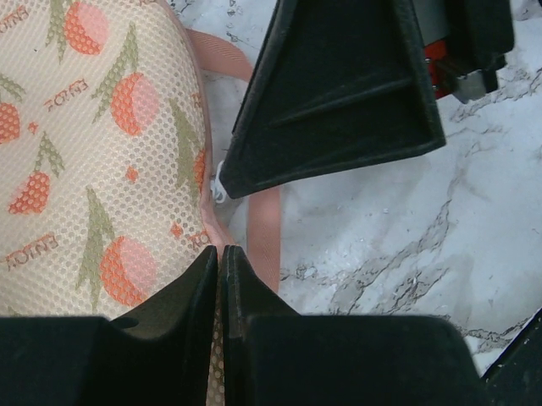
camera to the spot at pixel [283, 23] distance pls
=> 4.1 in
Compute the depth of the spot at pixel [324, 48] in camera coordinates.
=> 4.5 in
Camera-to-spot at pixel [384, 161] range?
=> 5.0 in
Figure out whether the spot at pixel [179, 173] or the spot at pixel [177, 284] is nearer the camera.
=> The spot at pixel [177, 284]
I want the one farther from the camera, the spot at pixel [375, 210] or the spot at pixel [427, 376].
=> The spot at pixel [375, 210]
